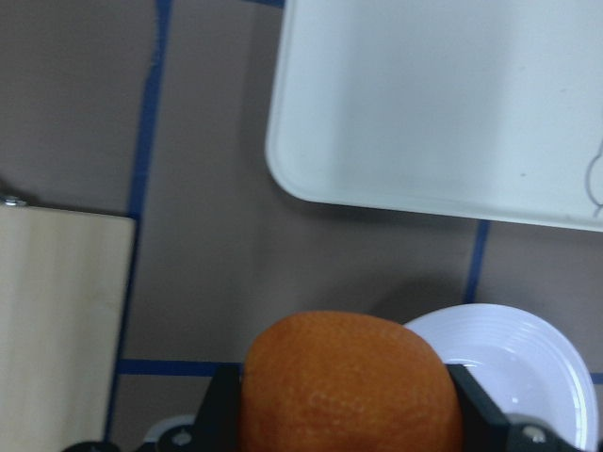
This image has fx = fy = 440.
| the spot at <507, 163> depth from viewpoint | 31.7 centimeters |
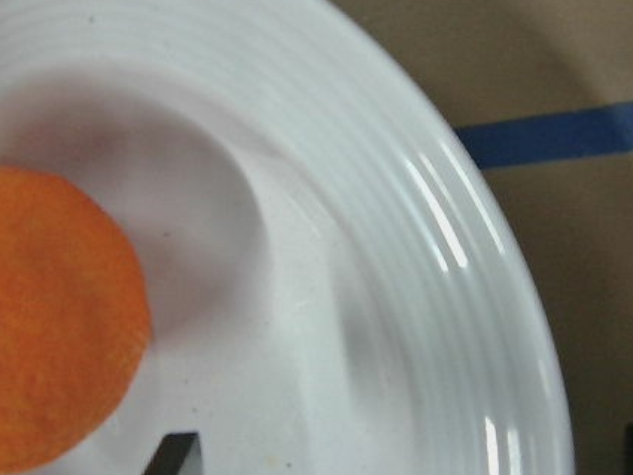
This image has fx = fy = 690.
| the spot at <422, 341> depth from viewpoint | 13.6 centimeters |
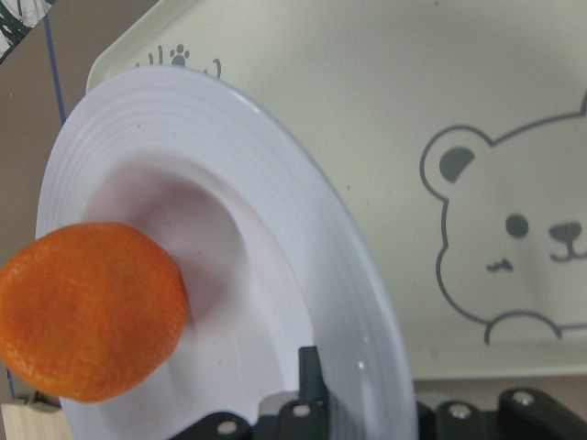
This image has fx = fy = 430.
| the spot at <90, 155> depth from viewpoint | 17.4 centimeters |
